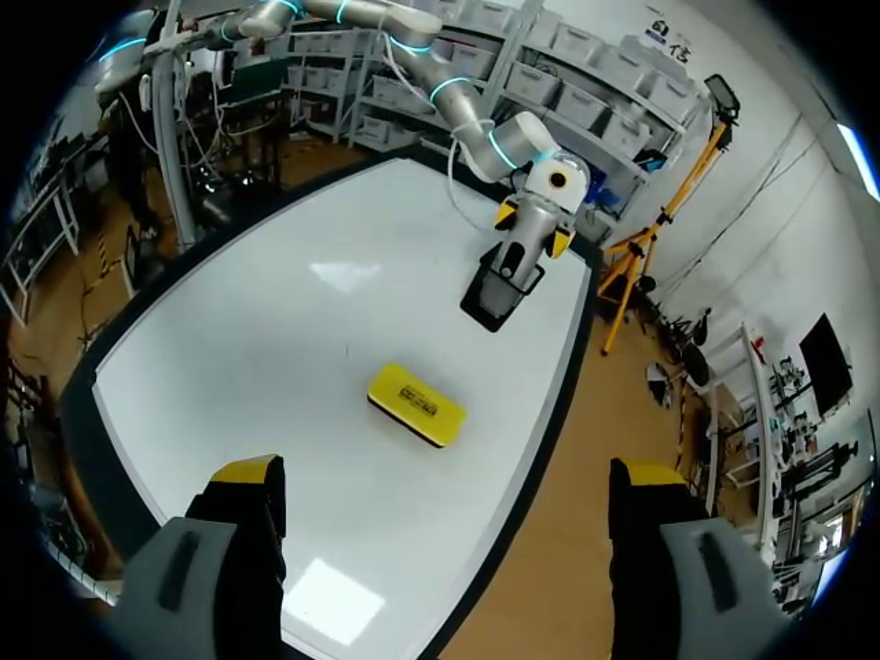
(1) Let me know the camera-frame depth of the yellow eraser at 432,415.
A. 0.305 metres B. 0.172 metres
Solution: A
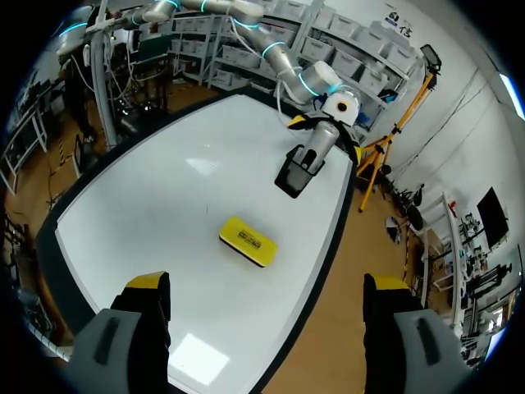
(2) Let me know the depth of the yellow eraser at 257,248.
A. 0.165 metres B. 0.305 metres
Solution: B
